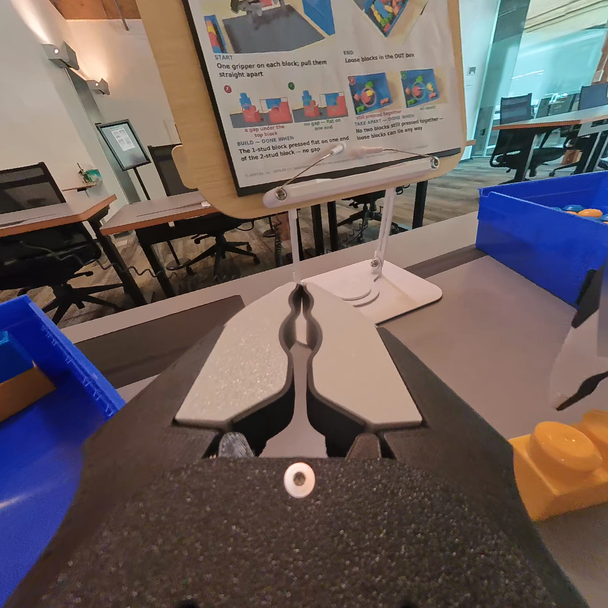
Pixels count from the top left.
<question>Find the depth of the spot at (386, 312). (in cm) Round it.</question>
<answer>34 cm</answer>
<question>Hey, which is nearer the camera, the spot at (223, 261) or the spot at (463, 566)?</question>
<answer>the spot at (463, 566)</answer>
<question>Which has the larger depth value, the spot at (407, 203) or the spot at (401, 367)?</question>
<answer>the spot at (407, 203)</answer>
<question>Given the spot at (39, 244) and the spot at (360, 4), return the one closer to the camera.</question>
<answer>the spot at (360, 4)</answer>
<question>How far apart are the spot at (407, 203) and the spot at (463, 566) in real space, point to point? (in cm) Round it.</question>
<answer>392 cm</answer>
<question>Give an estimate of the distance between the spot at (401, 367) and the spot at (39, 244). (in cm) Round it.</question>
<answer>179 cm</answer>
